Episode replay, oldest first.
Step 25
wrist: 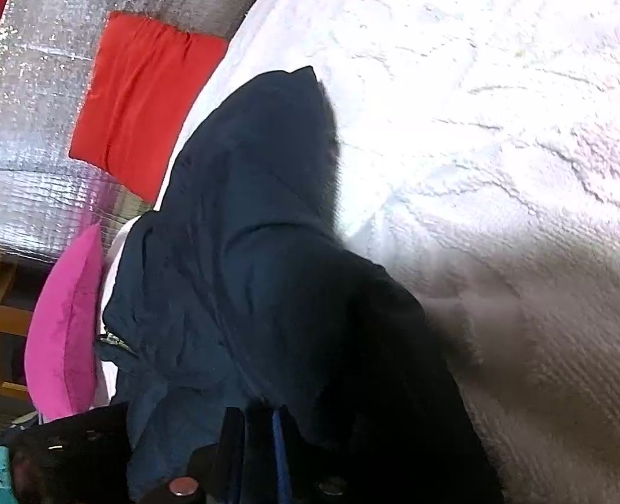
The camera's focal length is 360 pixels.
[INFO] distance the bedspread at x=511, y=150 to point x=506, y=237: 2.7 centimetres
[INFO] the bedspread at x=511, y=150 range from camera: 8.6 centimetres
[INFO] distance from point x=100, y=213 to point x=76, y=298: 50.7 centimetres
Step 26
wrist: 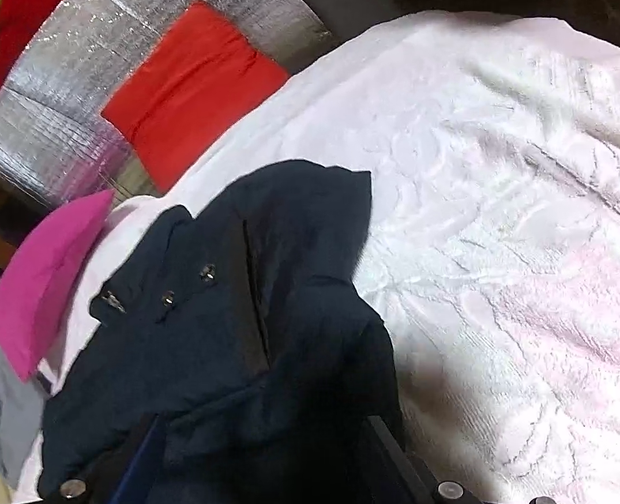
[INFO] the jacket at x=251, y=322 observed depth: 20.0 centimetres
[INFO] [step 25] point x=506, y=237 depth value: 8.0 centimetres
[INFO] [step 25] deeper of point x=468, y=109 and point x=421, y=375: Point x=468, y=109
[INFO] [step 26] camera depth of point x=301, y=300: 17.5 centimetres
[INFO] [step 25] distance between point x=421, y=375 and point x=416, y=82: 11.3 centimetres
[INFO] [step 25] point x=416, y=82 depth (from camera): 12.8 centimetres
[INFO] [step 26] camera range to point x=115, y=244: 60.3 centimetres
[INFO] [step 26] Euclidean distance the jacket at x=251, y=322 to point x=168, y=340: 7.7 centimetres
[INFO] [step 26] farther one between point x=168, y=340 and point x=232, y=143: Point x=232, y=143
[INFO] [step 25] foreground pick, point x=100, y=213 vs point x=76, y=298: Point x=76, y=298
